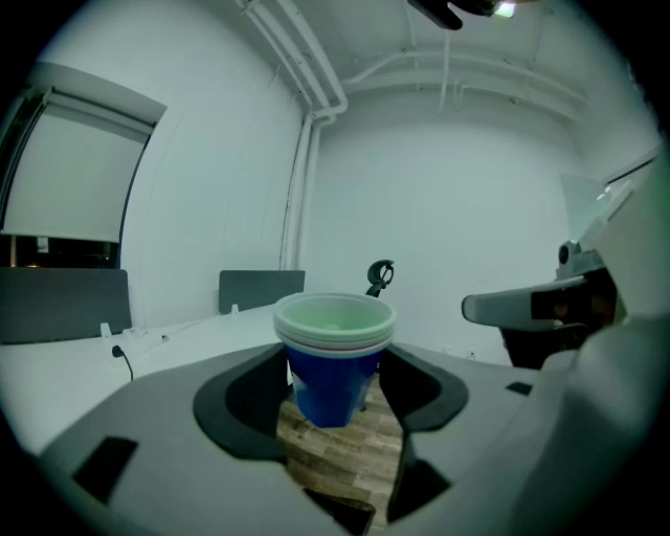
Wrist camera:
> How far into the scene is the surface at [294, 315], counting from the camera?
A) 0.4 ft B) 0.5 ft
A)
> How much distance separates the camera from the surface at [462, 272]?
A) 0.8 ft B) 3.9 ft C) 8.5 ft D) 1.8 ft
B)
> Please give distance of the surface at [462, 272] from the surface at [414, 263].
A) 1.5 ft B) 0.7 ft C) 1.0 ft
A)
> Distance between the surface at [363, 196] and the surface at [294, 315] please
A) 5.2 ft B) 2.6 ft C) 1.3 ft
A)
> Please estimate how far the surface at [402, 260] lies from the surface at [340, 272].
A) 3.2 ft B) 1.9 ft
B)
